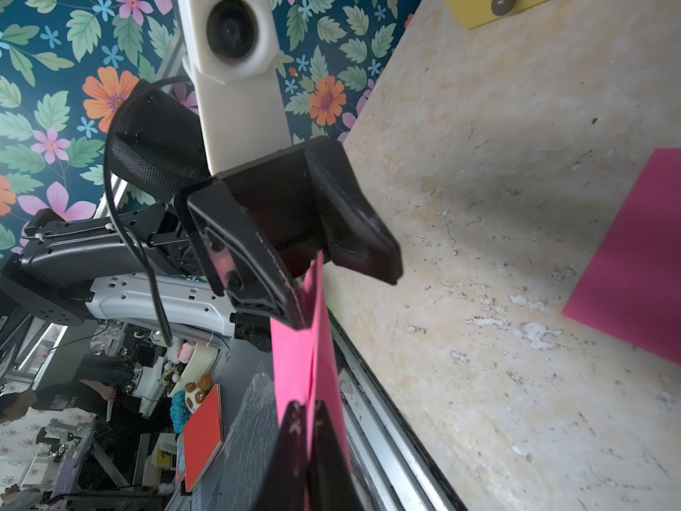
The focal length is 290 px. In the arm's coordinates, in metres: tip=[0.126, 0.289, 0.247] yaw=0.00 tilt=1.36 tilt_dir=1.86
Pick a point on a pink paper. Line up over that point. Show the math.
Pink paper: at (633, 298)
Going straight down, the gripper lands at: (577, 483)
Error right in the picture: about 0.089 m
Error up in the picture: about 0.094 m
Picture right, in the arm's axes = (cos(yaw), sin(yaw)) = (cos(0.00), sin(0.00)) = (1.000, 0.000)
Picture up, in the arm's axes = (-sin(yaw), cos(yaw)) = (0.000, 1.000)
Move = error right * picture right + error up * picture up = 0.089 * (1.000, 0.000) + 0.094 * (0.000, 1.000) = (0.089, 0.094) m
Goal = tip + move = (0.126, 0.289) + (0.089, 0.094) = (0.215, 0.383) m
Length of the move = sqrt(0.089^2 + 0.094^2) = 0.129 m
Lined up before moving (within 0.02 m)? 0.129 >= 0.02, so no
